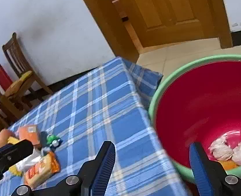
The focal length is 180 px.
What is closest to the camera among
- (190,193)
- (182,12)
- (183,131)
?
(190,193)

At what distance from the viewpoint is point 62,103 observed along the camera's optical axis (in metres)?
0.471

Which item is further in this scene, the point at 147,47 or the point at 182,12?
the point at 147,47

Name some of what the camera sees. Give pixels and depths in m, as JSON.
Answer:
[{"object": "red basin", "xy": [221, 98], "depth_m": 0.357}]

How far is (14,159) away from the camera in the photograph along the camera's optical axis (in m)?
0.157

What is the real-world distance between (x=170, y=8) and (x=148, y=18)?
0.244m

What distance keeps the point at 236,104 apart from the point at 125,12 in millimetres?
1569

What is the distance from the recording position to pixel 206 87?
1.141 feet

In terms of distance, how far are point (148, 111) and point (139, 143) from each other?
82mm

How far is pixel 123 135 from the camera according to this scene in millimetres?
272

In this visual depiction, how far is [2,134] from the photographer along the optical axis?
1.377 feet

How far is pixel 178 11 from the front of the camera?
4.408 ft

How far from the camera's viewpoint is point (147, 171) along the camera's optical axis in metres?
0.205

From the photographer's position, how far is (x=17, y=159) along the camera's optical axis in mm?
160

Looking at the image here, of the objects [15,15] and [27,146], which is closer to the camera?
[27,146]

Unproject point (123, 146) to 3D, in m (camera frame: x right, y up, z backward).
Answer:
(0.004, -0.070, -0.255)

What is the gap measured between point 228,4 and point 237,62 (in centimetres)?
100.3

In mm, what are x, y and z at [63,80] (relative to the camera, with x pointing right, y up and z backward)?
(-659, 199, -1998)
